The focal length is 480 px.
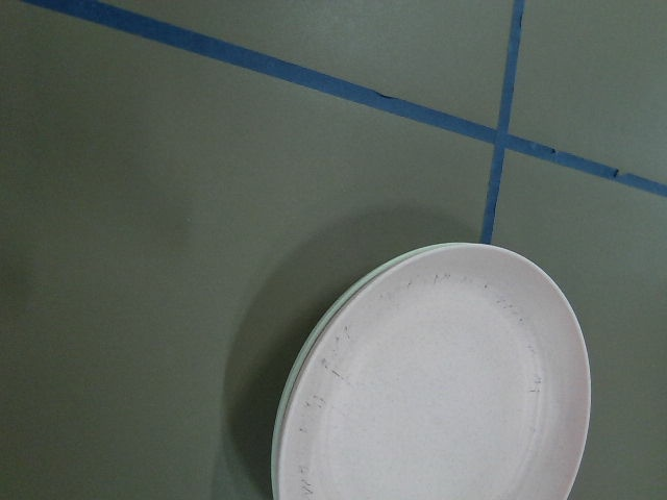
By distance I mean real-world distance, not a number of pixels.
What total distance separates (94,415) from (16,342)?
49 mm

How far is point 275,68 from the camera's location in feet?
0.84

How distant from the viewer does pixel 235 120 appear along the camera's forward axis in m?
0.25

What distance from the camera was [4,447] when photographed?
0.21m

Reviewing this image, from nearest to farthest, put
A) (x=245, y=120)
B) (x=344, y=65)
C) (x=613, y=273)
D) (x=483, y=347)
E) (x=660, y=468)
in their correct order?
(x=245, y=120), (x=344, y=65), (x=483, y=347), (x=613, y=273), (x=660, y=468)

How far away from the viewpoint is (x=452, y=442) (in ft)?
1.02

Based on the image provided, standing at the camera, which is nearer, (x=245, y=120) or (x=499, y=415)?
(x=245, y=120)

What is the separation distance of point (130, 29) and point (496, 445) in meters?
0.33

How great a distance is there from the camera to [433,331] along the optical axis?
11.68 inches

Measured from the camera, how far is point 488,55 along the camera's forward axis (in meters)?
0.32

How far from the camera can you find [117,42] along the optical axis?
0.22m

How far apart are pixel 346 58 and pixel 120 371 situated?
0.668ft

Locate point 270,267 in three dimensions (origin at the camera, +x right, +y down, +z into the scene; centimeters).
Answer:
(-3.4, 0.8, 26.2)

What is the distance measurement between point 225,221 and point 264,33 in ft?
0.33

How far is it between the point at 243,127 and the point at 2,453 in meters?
0.19

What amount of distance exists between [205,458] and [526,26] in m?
0.34

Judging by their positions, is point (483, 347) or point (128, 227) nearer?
point (128, 227)

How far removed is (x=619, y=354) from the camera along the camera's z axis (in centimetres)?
40.0

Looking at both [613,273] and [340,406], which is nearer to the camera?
[340,406]

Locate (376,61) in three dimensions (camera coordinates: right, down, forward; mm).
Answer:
(25, -111, 281)

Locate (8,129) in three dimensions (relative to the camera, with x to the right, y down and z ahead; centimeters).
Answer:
(-14.0, -5.3, 20.7)

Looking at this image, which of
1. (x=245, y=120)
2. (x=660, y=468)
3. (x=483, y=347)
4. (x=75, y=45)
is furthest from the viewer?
(x=660, y=468)

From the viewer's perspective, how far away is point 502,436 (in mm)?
327
